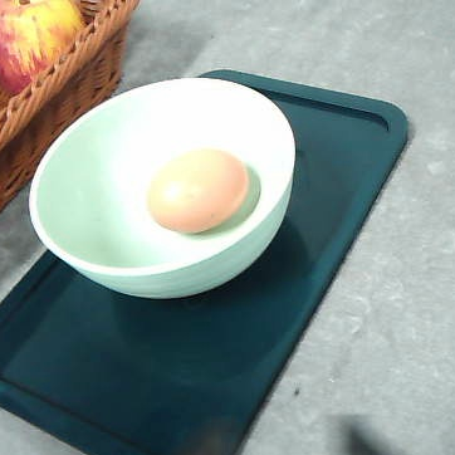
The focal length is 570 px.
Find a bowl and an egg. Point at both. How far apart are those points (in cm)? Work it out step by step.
Bowl: pixel (91, 219), depth ≈ 31.0 cm
Egg: pixel (197, 191), depth ≈ 30.1 cm
Offset across the image ≈ 6.1 cm
Depth offset = 31.0 - 30.1 = 0.9 cm
Total distance = sqrt(offset across the image^2 + depth offset^2) = sqrt(6.1^2 + 0.9^2) = 6.2 cm
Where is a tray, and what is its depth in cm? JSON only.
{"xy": [125, 376], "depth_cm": 28.9}
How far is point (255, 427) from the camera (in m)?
0.27
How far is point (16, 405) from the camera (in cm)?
28.5
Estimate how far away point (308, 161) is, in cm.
35.4
